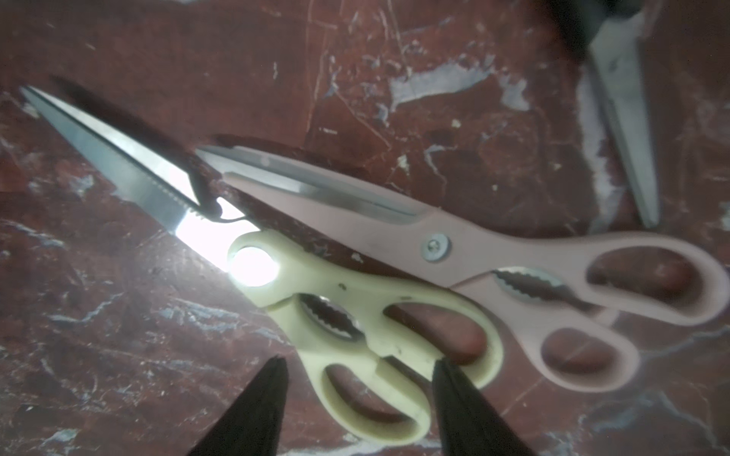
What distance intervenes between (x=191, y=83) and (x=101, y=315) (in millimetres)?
103

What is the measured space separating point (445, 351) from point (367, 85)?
11.4cm

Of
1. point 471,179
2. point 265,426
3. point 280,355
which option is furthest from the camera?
point 280,355

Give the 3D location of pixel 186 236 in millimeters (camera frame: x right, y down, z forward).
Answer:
(-64, 4, 96)

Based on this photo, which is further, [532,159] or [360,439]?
[360,439]

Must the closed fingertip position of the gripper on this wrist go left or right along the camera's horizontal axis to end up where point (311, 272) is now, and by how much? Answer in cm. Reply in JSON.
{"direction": "left", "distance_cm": 1.9}

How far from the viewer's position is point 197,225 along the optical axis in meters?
0.094

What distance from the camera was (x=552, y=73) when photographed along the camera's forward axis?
8.8cm

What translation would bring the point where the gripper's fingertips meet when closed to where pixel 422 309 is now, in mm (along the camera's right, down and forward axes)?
(28, -15, 21)

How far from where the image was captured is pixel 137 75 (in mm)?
85

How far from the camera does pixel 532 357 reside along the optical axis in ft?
0.380

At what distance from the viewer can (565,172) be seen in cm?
9.8

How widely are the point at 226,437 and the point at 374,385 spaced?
0.069m

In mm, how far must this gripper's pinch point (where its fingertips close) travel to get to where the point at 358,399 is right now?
49

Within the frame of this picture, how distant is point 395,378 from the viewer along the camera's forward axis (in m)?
0.118

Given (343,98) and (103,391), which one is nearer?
(343,98)

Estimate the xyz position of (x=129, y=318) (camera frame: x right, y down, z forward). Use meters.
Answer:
(-0.101, 0.039, 0.114)

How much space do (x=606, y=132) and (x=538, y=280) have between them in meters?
0.057

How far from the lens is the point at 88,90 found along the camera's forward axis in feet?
0.284

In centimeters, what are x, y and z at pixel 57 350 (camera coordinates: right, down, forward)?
(-13.9, 5.5, 11.8)

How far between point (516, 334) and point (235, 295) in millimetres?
123

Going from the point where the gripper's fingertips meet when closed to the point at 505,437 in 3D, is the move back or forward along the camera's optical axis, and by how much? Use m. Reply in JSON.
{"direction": "back", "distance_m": 0.036}

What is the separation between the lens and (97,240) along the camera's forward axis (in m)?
0.102

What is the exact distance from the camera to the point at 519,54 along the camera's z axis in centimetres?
8.6

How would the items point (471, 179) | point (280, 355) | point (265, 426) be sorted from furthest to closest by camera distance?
point (280, 355)
point (471, 179)
point (265, 426)

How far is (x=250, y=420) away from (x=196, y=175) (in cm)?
7.8
